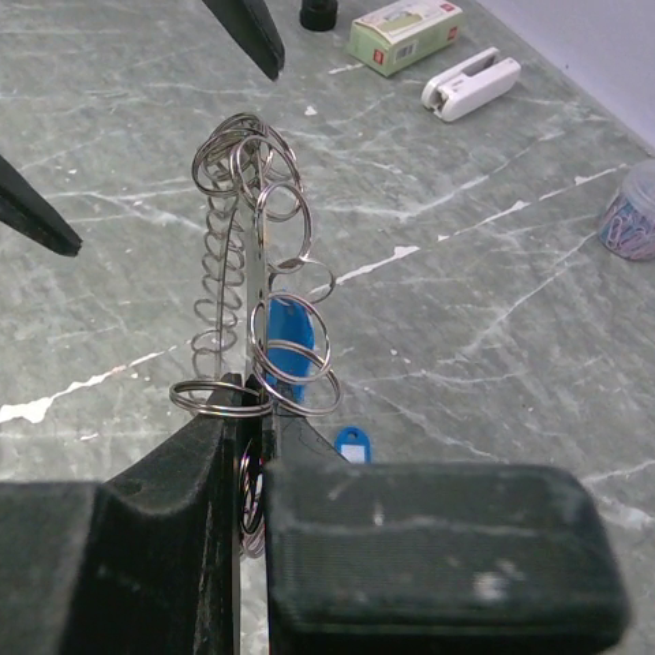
Q1. Pick the nearer of the white stapler and the blue tag located at (351, 442).
(1) the blue tag
(2) the white stapler
A1. (1) the blue tag

Q2. Before I pick it up, is the white stapler wider than 3 cm?
(1) Yes
(2) No
A2. (1) Yes

Q3. The white stapler located at (482, 78) is how far from the blue tag located at (351, 442)?
(1) 37.5 cm
(2) 25.5 cm
A3. (1) 37.5 cm

